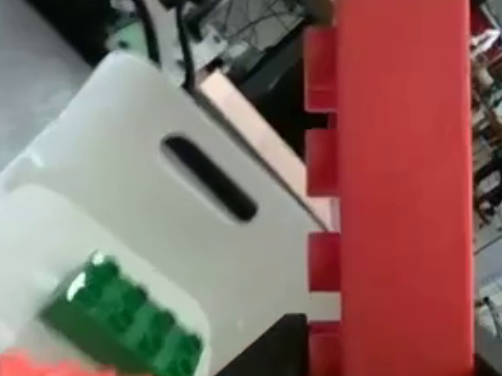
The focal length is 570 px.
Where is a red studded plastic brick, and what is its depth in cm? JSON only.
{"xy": [387, 65], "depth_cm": 8.3}
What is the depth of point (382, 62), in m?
0.083
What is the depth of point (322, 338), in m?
0.090
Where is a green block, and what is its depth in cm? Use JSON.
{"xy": [126, 333], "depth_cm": 23.0}
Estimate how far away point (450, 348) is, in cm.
8.4
